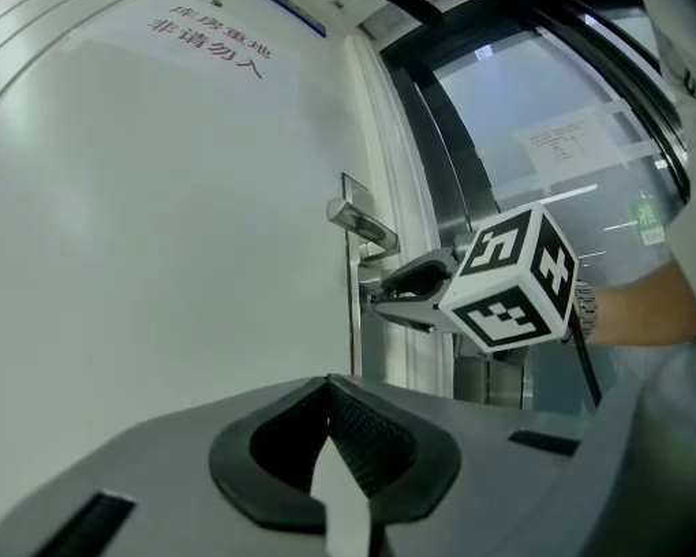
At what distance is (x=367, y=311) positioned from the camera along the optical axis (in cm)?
28.1

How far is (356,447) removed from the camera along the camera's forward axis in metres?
0.083

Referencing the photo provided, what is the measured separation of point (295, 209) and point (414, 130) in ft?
2.411

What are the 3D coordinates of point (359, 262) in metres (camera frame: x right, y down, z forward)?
(0.016, -0.022, 0.283)

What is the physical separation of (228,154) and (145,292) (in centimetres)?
15.0

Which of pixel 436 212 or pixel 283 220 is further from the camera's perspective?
pixel 436 212

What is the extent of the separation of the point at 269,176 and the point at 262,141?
4.9cm

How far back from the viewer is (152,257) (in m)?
0.109

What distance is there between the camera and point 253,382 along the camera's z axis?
154 millimetres

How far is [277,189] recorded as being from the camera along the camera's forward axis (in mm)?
207

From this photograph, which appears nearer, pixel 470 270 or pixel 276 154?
pixel 470 270

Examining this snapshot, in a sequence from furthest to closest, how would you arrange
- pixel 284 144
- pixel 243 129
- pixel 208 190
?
pixel 284 144
pixel 243 129
pixel 208 190

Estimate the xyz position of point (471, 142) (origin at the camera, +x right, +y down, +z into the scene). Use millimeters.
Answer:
(475, -503, 644)

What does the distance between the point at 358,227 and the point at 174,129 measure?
7.93 inches

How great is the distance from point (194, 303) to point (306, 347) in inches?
4.57

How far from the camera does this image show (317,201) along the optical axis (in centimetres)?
25.3

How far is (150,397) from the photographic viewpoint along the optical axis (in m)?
0.092

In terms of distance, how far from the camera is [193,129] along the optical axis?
0.137m

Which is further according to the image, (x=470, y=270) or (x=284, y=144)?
(x=284, y=144)

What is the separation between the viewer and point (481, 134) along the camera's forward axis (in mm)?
622

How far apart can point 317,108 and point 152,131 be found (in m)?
0.273

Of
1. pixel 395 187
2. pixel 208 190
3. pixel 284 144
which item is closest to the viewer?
pixel 208 190

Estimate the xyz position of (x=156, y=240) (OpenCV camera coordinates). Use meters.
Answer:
(-0.139, -0.028, 0.112)
